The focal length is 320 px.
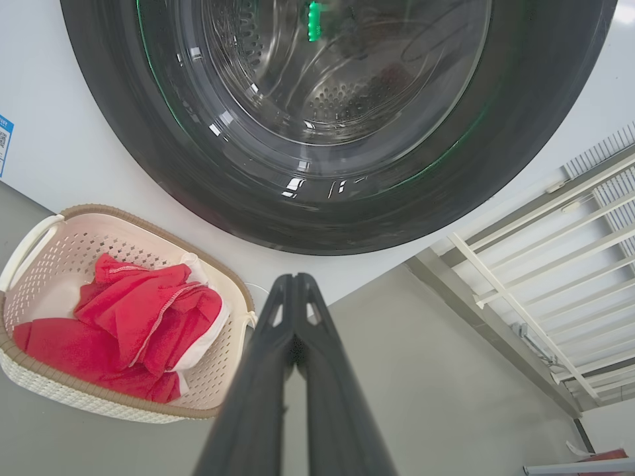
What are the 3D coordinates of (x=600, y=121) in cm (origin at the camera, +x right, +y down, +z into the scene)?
(30.0, -12.4, 35.5)

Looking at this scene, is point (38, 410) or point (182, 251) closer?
point (38, 410)

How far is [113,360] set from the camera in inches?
16.09

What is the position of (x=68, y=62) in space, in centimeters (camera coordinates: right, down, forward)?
(-26.7, -19.0, 32.5)

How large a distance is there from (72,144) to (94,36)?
0.480ft

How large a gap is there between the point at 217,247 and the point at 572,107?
48.3 centimetres

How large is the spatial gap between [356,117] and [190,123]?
0.679 feet

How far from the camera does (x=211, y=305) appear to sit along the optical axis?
1.538 ft

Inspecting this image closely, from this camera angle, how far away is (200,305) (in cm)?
46.3

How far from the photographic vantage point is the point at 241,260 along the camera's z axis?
0.523 m

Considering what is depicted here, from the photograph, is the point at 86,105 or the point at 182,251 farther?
the point at 182,251

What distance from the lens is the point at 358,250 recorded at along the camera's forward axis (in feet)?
1.472

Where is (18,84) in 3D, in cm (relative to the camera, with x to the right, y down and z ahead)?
(-33.7, -17.5, 33.2)

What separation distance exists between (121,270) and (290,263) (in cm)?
25.2

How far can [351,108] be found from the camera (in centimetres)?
42.3

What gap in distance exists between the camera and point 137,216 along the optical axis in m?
0.457

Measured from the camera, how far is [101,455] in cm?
37.6

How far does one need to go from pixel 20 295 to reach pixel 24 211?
174 millimetres

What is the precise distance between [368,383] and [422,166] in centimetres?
73.3

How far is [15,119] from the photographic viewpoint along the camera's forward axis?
1.166ft
